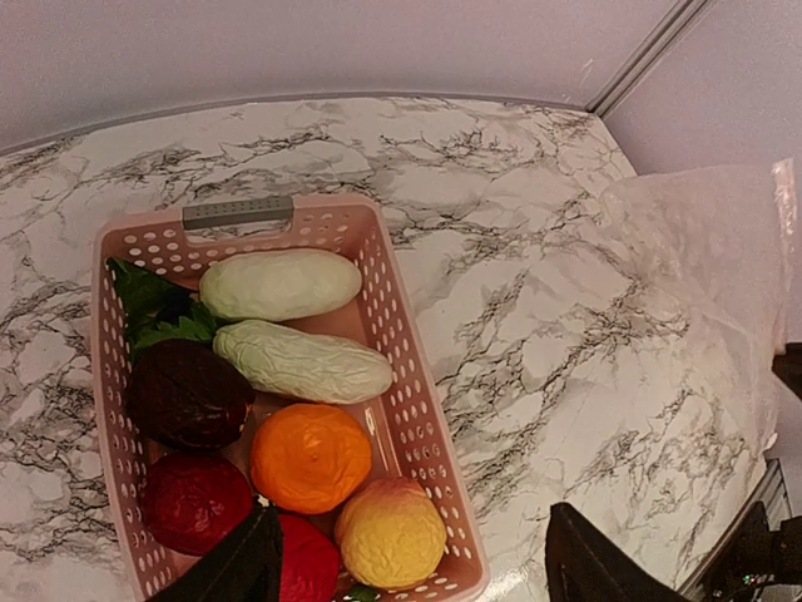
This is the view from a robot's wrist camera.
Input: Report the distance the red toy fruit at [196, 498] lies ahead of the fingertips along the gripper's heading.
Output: 7.8 cm
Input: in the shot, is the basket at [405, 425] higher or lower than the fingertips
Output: higher
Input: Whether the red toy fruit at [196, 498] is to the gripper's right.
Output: no
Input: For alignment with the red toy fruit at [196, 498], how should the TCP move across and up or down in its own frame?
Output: left 12.3 cm, then down 9.6 cm
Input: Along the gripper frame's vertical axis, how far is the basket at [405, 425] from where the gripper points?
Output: down 11.8 cm
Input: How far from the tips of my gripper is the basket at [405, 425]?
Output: 21.5 cm
